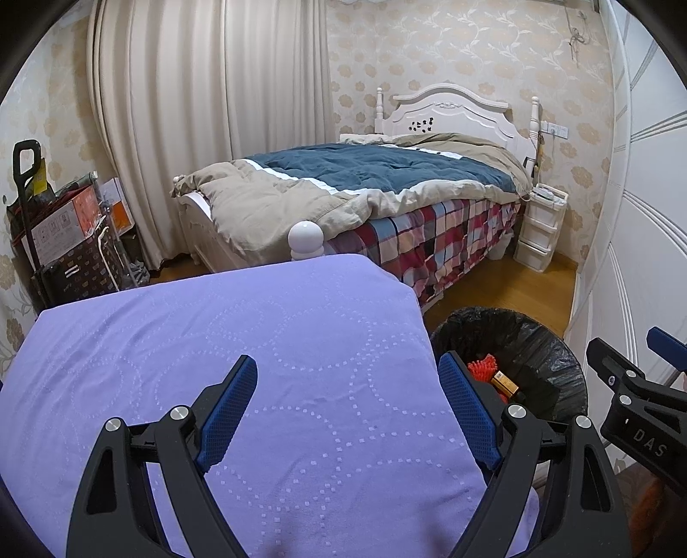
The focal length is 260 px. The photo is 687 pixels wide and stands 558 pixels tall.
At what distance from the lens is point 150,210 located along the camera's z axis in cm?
141.5

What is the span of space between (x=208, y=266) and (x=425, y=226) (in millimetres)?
1191

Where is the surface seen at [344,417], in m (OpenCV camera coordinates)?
(-0.002, 0.104, 0.193)

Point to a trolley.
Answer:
(56,232)

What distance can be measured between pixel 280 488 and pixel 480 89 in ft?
7.995

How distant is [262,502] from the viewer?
0.133m

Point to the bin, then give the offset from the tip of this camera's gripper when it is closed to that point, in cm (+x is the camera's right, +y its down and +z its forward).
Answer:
(528,339), offset (31.0, 5.3, 23.4)

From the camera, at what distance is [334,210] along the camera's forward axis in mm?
491

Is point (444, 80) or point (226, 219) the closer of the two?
point (226, 219)

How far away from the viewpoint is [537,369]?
329mm

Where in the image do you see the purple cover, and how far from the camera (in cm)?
(215, 335), 27.6 cm

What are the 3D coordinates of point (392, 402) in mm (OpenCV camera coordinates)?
(38, 95, 202)

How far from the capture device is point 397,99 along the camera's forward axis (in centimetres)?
199.9

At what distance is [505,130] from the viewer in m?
1.461

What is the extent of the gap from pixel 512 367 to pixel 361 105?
2.718m

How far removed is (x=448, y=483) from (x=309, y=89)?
2.567 metres

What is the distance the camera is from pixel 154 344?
0.261 metres

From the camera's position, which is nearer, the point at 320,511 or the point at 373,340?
the point at 320,511

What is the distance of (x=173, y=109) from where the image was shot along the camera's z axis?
3.909 ft

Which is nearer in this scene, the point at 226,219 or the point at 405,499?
the point at 405,499
